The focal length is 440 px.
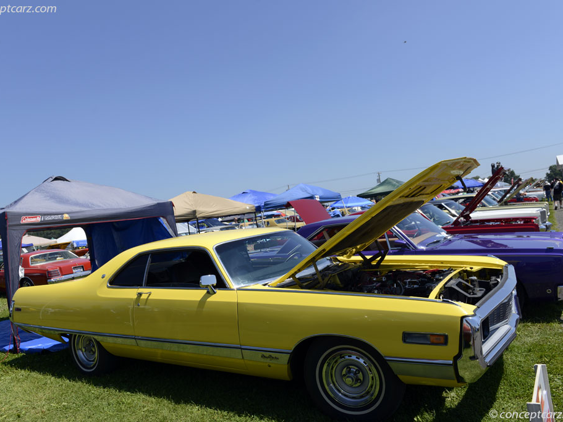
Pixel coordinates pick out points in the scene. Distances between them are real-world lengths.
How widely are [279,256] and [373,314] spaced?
1.50 meters

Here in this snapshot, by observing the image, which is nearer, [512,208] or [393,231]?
[393,231]

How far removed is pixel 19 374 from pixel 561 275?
20.7 feet

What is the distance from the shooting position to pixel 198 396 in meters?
3.88

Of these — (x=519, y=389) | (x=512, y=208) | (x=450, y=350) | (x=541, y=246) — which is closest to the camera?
(x=450, y=350)

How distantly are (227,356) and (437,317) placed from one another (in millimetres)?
1697

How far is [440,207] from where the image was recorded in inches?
476

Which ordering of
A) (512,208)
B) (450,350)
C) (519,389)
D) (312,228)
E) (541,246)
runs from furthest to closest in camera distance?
(512,208) → (312,228) → (541,246) → (519,389) → (450,350)

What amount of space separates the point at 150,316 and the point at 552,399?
3270 millimetres

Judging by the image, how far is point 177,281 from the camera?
421 cm

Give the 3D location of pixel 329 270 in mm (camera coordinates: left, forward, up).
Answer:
(-468, 4291, -578)

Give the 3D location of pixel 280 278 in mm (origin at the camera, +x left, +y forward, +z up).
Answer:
(11, 3719, -575)

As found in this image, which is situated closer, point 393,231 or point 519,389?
point 519,389

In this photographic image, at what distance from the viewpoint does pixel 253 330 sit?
340 centimetres

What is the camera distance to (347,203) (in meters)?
33.6

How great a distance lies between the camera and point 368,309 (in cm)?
300

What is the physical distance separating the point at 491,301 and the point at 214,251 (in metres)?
2.22

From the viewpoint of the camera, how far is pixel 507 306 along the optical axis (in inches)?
139

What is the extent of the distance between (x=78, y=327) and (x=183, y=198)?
1021cm

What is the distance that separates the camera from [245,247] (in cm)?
419

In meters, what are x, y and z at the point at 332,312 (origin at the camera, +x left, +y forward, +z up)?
(-0.36, 3.10, -0.71)

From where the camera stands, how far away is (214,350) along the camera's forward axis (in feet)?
11.9

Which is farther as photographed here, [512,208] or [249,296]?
[512,208]
